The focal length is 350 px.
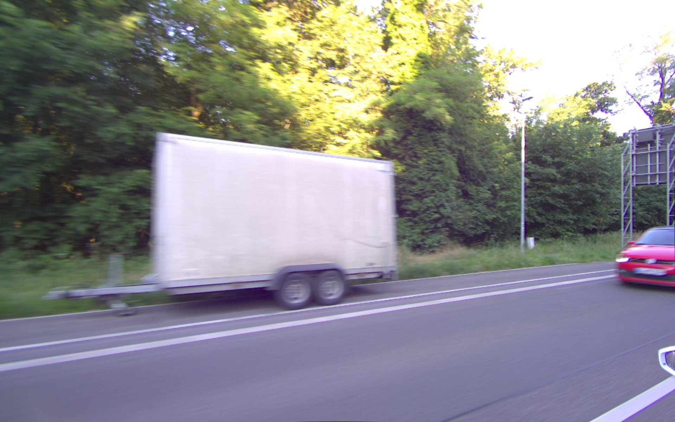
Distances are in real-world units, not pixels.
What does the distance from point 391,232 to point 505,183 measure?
52.4 ft

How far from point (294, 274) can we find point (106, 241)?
26.4ft

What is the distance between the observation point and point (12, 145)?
9.64 m

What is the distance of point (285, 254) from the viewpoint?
20.6ft

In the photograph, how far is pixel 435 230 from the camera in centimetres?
1778

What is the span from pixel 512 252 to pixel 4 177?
17.4 m

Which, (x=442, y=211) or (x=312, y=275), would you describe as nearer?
(x=312, y=275)

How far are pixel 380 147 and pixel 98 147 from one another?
44.1ft

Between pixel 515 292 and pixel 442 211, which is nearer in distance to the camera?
pixel 515 292

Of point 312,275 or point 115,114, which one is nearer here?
point 312,275

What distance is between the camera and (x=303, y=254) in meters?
6.45

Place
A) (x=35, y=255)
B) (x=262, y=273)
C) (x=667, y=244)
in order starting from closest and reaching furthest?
(x=262, y=273) → (x=667, y=244) → (x=35, y=255)

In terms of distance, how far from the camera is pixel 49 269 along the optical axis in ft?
31.7

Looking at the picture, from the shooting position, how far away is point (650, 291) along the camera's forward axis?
748 centimetres

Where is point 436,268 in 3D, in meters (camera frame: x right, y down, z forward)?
(2.99, 1.65, 10.74)

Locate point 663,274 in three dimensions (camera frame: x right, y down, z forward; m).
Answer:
(7.73, 1.40, 8.27)

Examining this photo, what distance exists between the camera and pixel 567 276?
9.73m

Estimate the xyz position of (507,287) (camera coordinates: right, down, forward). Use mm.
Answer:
(3883, 1636, 8009)

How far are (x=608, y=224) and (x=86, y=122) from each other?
125 feet

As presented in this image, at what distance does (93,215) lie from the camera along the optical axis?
1032 centimetres

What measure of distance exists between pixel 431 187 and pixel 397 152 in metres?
2.62

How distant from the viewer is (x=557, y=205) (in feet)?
82.0

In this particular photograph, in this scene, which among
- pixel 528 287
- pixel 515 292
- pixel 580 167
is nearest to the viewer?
pixel 515 292
